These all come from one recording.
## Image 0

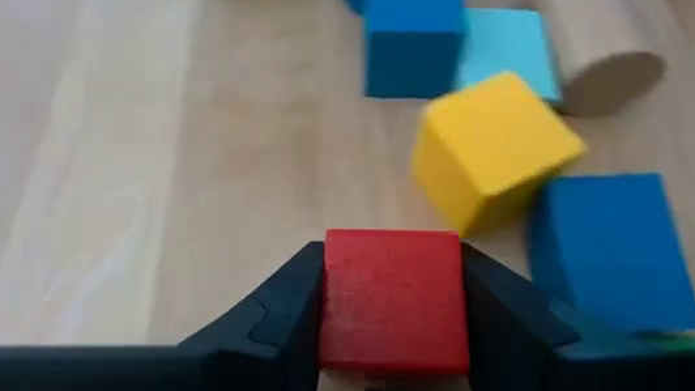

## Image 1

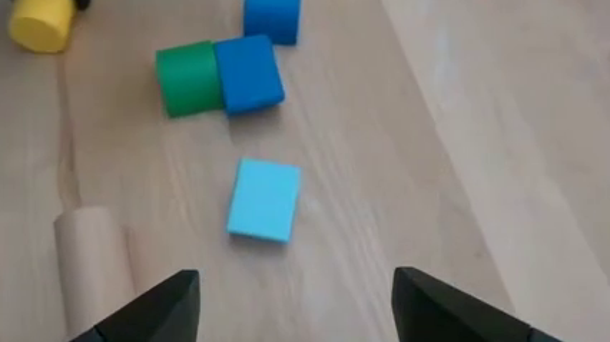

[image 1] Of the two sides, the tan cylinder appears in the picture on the left.
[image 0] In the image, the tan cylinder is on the right.
